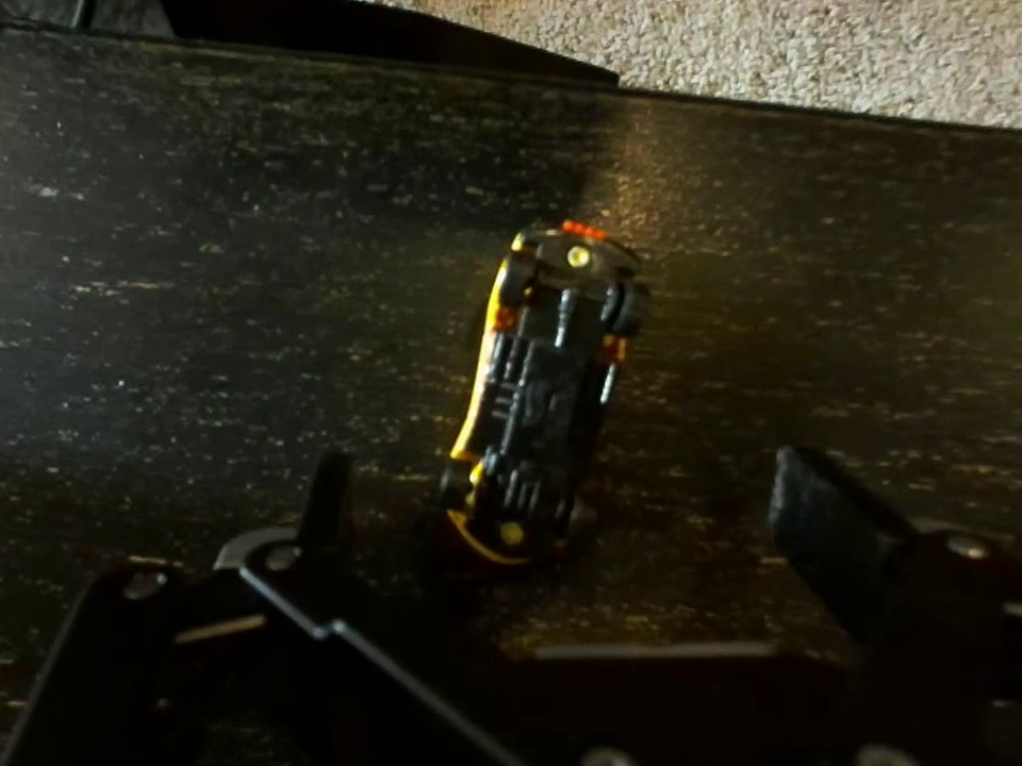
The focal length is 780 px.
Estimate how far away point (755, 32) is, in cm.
63.8
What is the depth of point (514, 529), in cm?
16.3
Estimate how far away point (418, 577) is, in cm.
17.3
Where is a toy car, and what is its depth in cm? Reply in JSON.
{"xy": [544, 393], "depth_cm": 16.1}
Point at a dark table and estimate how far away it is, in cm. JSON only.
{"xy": [106, 318], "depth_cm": 17.7}
